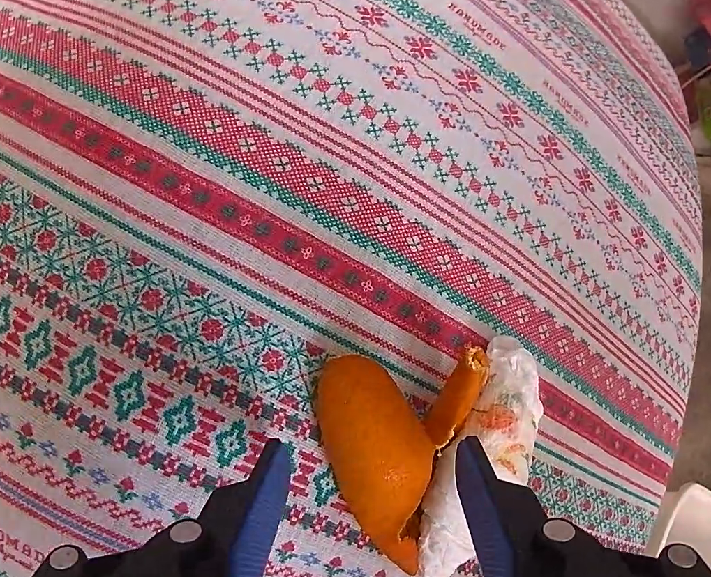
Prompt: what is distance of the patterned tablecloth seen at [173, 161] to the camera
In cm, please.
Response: 14.2 centimeters

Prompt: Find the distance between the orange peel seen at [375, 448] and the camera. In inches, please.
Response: 5.2 inches

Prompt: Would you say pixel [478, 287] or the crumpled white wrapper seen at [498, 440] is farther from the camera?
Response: pixel [478, 287]

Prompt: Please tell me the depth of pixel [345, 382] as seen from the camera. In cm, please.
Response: 13.9 centimeters

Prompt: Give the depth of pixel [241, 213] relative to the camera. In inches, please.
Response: 5.8 inches

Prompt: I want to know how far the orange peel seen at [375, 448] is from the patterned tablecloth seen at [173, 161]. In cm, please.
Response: 12.3 centimeters

